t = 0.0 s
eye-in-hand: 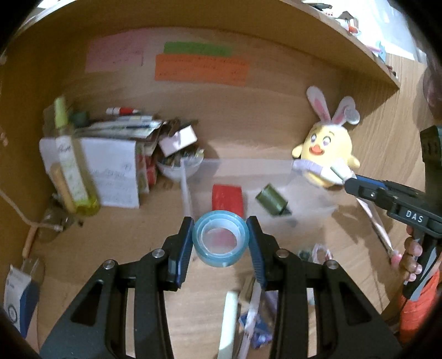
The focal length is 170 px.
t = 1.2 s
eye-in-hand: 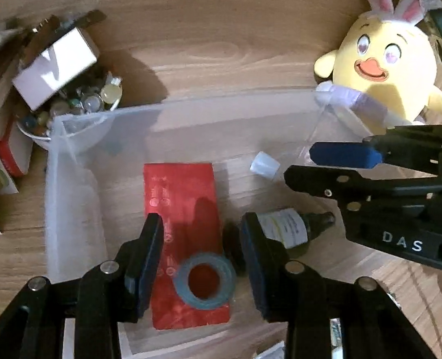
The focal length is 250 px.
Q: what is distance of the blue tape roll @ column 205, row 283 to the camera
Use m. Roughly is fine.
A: 0.16m
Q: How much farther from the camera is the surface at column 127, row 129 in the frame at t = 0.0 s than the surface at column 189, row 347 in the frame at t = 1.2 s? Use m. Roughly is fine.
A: 0.11m
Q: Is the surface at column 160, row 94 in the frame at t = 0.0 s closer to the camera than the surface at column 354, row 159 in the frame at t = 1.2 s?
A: no
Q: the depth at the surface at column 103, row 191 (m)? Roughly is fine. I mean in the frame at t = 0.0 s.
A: 0.27m
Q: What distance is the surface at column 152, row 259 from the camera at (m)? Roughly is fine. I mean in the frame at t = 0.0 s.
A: 0.07m
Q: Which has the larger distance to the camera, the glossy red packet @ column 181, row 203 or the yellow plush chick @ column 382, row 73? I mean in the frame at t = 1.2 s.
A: the yellow plush chick
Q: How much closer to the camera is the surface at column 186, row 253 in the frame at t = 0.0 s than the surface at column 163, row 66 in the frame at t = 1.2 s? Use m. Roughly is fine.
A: 0.18m
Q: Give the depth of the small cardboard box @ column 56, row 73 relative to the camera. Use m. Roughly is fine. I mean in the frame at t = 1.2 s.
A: 0.15m
